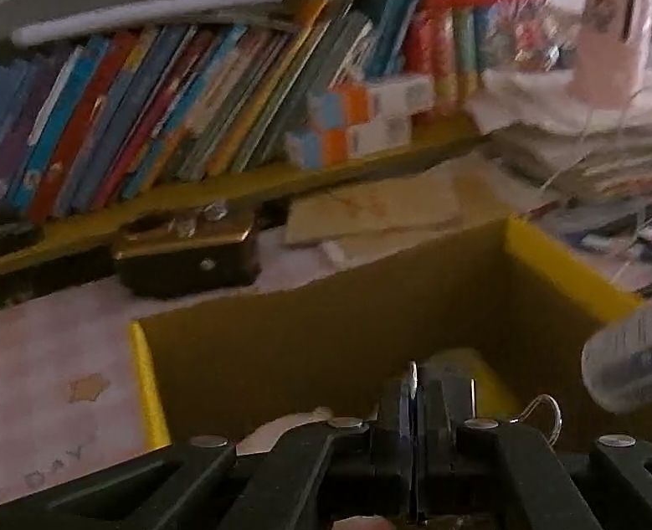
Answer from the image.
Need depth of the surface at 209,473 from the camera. The surface at 209,473 sits about 3.5 inches away.
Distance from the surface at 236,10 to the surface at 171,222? Somewhere around 10.4 inches.
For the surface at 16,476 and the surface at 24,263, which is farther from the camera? The more distant is the surface at 24,263.
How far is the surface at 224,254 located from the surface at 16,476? roughly 10.5 inches
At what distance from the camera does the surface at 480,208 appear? Its depth is about 25.5 inches.
